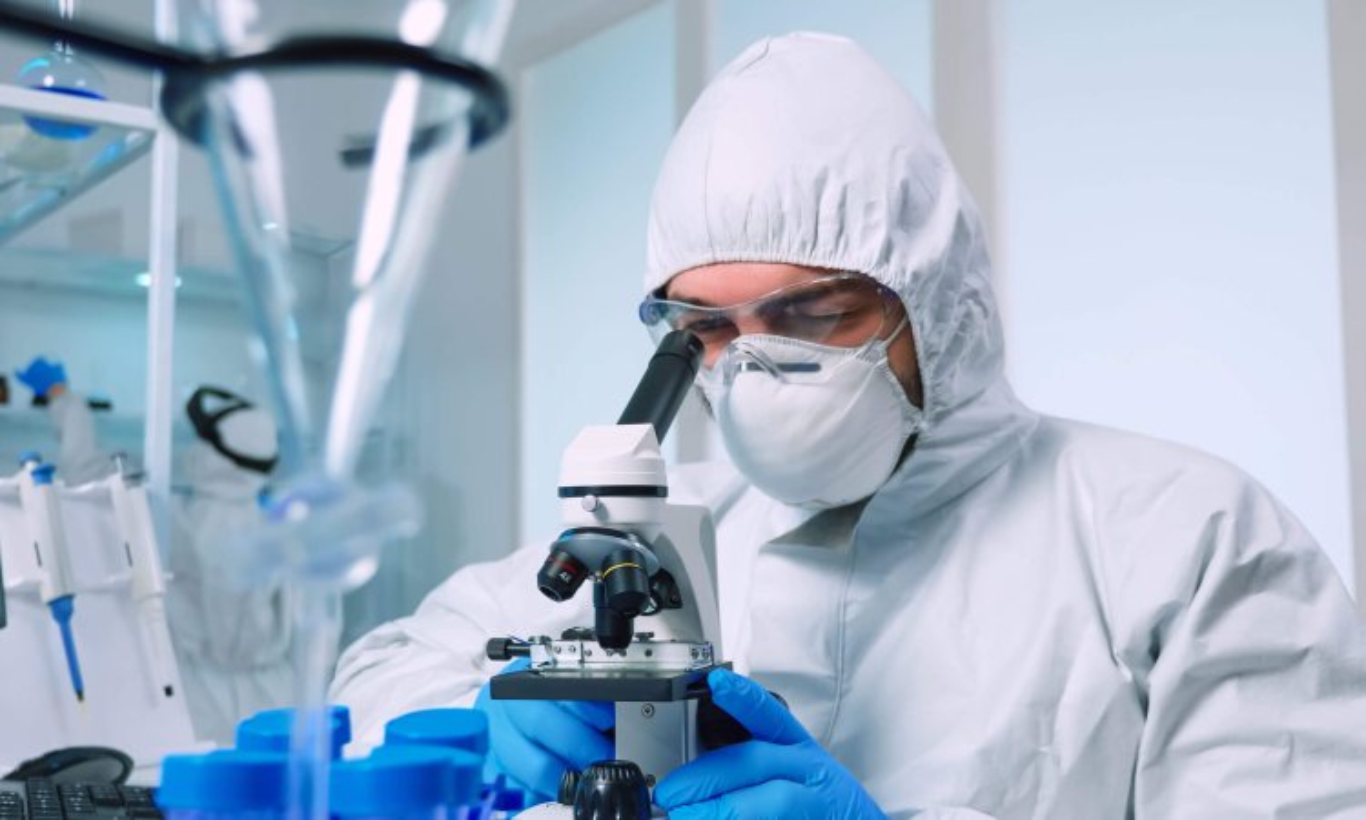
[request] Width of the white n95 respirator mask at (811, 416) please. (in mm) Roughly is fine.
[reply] 130
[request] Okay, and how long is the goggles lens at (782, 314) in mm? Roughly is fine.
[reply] 155
